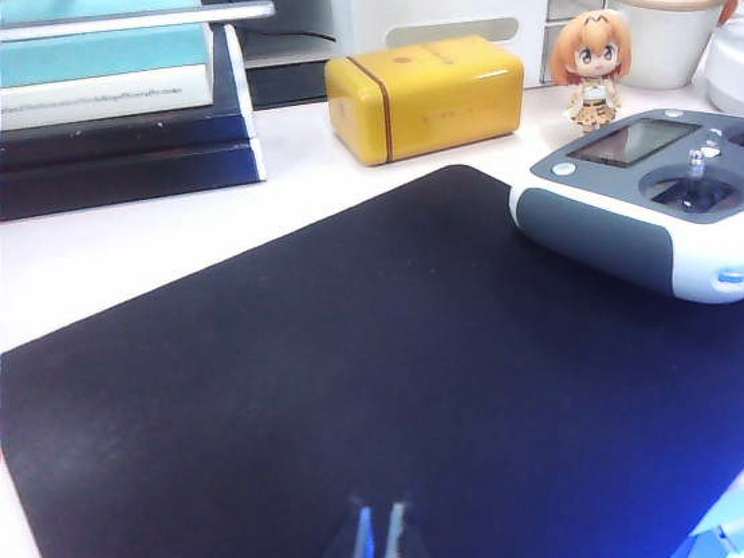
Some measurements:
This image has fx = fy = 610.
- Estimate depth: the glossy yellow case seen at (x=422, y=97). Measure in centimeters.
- 44.0 cm, roughly.
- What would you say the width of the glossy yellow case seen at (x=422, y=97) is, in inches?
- Around 3.5 in, I'd say.
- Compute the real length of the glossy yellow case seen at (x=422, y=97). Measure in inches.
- Somewhere around 6.1 in.
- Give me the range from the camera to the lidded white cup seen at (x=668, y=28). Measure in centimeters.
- That's 53.4 cm.
